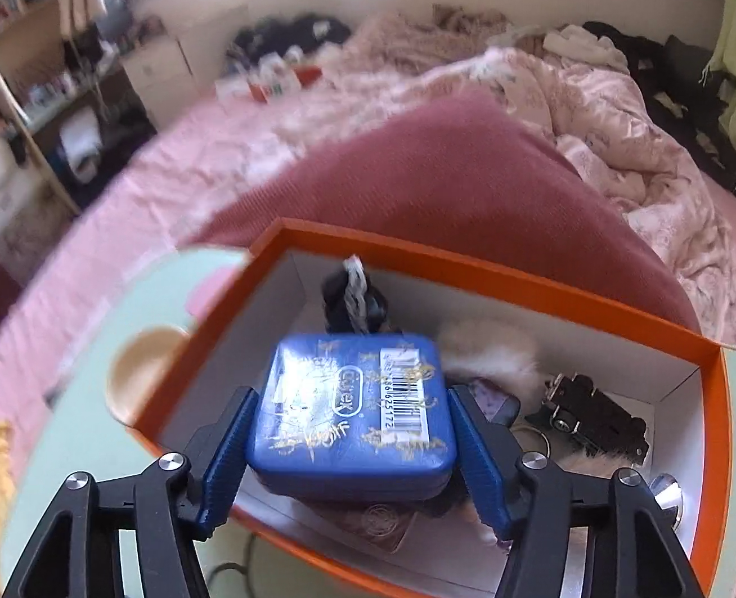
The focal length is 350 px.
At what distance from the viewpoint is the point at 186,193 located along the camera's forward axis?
62.0 cm

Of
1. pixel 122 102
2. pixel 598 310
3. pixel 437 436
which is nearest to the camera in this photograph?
pixel 437 436

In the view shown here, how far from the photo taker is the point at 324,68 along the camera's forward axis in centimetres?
80.8

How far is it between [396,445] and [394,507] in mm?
48

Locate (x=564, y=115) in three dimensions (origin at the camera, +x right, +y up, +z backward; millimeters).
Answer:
(302, 277, -409)

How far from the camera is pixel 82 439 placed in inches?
6.56

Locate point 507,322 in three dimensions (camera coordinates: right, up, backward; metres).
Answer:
(0.069, -0.011, -0.161)

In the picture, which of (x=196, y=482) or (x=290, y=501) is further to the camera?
(x=290, y=501)

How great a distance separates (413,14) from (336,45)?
0.991 ft

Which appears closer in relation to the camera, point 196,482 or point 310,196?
point 196,482

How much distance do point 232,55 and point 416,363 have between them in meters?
1.379

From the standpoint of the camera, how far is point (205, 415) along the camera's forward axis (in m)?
0.146

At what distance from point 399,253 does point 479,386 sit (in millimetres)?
71

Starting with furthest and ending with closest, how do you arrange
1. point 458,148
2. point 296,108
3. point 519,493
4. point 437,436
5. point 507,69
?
1. point 296,108
2. point 507,69
3. point 458,148
4. point 437,436
5. point 519,493

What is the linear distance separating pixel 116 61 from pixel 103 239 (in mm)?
974

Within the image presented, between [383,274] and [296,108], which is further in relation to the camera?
[296,108]

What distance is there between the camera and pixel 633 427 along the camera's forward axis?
0.126 meters

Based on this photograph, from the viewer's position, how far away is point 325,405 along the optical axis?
100 millimetres

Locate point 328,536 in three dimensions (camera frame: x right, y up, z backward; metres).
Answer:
(-0.017, -0.112, -0.134)

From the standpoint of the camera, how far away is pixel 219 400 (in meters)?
0.155

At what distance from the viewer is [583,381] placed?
5.84 inches

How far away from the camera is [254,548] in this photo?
0.432 feet

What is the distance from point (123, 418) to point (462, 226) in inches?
10.14
